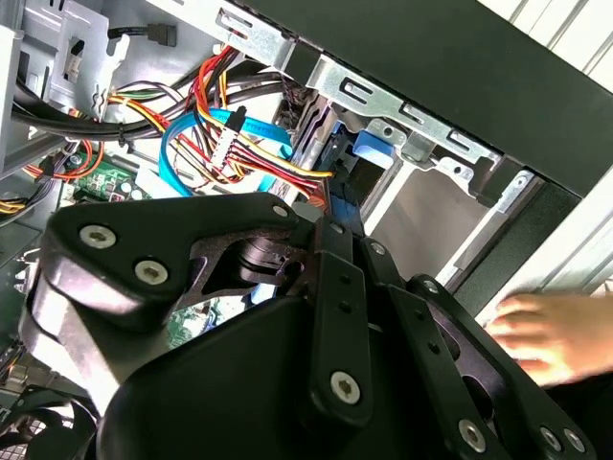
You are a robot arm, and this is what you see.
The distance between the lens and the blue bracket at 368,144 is 15.2 cm.
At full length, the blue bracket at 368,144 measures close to 1.7 cm.
